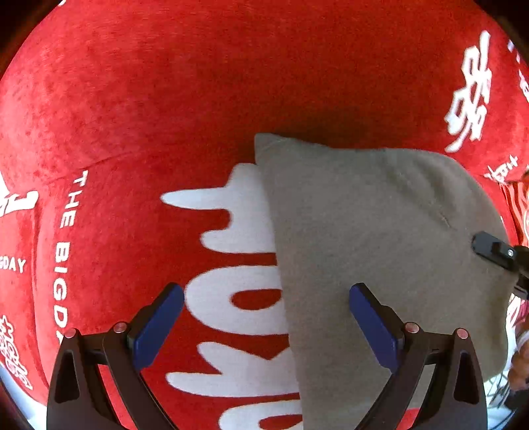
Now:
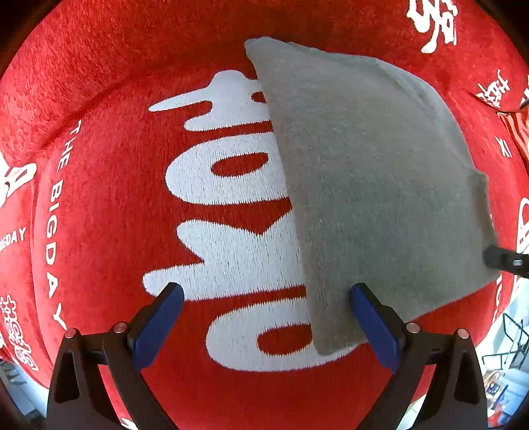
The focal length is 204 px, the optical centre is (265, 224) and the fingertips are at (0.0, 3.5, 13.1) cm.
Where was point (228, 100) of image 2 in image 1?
[249, 209]
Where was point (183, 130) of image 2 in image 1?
[202, 243]
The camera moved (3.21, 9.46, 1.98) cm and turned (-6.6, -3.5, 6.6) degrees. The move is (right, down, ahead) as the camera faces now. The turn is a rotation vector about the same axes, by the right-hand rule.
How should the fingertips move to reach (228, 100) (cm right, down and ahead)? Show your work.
In image 1: (249, 209)
Lens distortion: too large to triangulate
Depth by eye: about 17.9 cm
Right of the camera: about -3.8 cm
Down from the camera: about -12.7 cm
Offset = (right, down, depth) - fingertips = (-3.8, -12.7, 17.9) - (0.0, 3.5, 13.1) = (-3.8, -16.2, 4.8) cm
Between the fingers? no
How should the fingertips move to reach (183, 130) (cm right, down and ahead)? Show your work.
In image 1: (202, 243)
Lens distortion: too large to triangulate
Depth by eye: about 17.3 cm
Right of the camera: about -8.0 cm
Down from the camera: about -9.3 cm
Offset = (right, down, depth) - fingertips = (-8.0, -9.3, 17.3) - (0.0, 3.5, 13.1) = (-8.0, -12.8, 4.2) cm
Between the fingers? no
